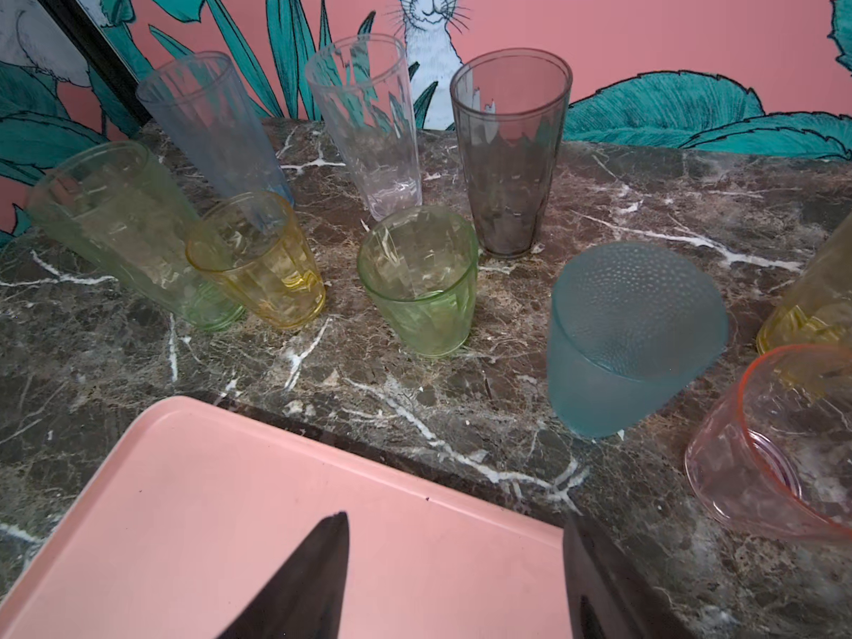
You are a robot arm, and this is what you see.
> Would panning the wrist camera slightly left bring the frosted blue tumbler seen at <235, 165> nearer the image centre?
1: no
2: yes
2
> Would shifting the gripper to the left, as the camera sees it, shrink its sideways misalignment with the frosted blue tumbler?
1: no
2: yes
2
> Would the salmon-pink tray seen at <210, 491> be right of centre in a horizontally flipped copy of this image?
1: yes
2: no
1
